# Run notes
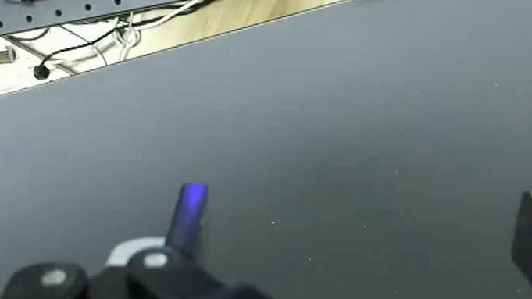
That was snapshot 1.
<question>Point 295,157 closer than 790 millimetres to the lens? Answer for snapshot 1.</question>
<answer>yes</answer>
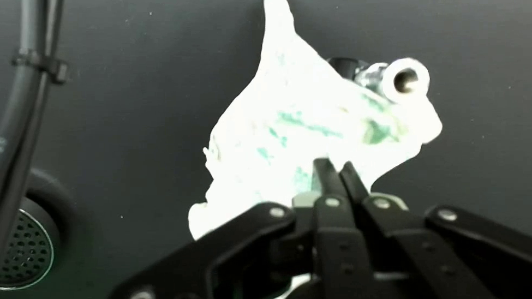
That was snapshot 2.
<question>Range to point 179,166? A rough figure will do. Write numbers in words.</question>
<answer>three hundred thirty-seven millimetres</answer>
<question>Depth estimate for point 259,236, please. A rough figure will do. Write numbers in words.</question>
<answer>one hundred nine millimetres</answer>
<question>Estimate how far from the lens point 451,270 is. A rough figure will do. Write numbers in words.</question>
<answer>ninety millimetres</answer>
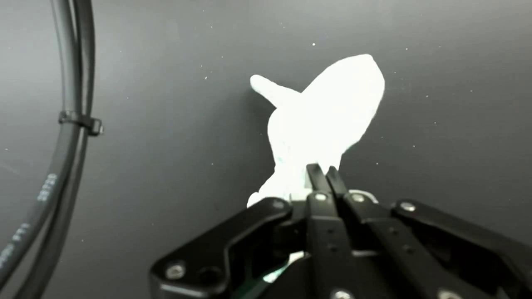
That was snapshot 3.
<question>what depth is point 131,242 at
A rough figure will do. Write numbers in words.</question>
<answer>three hundred fifty-one millimetres</answer>
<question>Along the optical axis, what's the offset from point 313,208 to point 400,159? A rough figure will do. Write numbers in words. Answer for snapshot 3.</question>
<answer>two hundred twenty-four millimetres</answer>
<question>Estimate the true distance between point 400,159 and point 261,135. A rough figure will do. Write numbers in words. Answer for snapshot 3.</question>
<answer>one hundred fifty-nine millimetres</answer>
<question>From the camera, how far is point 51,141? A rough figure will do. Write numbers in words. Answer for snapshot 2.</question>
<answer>three hundred eighteen millimetres</answer>
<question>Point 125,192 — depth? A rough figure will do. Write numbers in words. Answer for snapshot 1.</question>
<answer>six hundred two millimetres</answer>
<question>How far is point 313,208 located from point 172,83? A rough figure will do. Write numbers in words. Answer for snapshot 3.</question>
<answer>two hundred fifty-one millimetres</answer>
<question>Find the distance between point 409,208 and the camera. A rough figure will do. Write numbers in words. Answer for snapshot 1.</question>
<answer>six hundred eighteen millimetres</answer>
